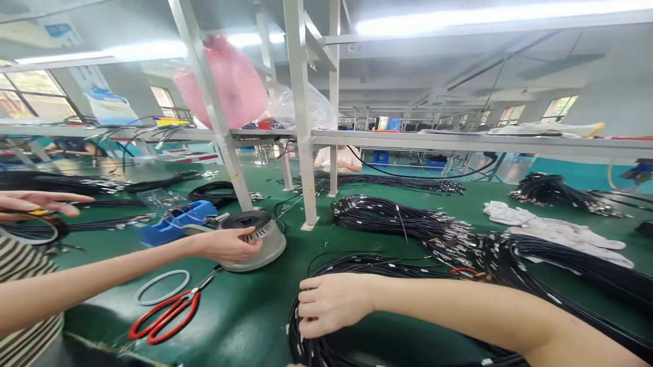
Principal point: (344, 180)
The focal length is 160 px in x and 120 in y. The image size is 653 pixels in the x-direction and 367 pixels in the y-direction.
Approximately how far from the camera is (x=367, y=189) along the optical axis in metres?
0.923

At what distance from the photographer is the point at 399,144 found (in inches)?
19.48

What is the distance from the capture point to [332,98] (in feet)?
2.079

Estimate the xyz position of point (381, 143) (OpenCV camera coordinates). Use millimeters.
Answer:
(115, -154, 496)

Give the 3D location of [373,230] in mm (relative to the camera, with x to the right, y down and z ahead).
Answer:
(99, 221, 541)

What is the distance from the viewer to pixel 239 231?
13.51 inches

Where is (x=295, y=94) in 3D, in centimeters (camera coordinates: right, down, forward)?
(-11.9, -27.9, 38.7)

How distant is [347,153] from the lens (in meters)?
1.520

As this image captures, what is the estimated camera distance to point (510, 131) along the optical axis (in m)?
0.426

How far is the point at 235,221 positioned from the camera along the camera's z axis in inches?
16.26

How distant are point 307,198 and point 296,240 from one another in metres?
0.179

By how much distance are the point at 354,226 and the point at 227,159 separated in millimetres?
531

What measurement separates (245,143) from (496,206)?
112.4 centimetres

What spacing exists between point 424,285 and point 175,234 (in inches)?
28.76

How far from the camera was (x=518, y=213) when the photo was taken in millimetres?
669

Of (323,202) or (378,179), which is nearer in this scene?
(323,202)

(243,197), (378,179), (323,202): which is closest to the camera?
(243,197)

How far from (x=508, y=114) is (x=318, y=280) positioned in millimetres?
11248

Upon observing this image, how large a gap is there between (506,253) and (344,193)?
63.8 cm

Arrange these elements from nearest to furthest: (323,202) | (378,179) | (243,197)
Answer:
(243,197)
(323,202)
(378,179)

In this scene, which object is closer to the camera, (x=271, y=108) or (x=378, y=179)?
(x=271, y=108)

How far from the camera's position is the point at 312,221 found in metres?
0.582
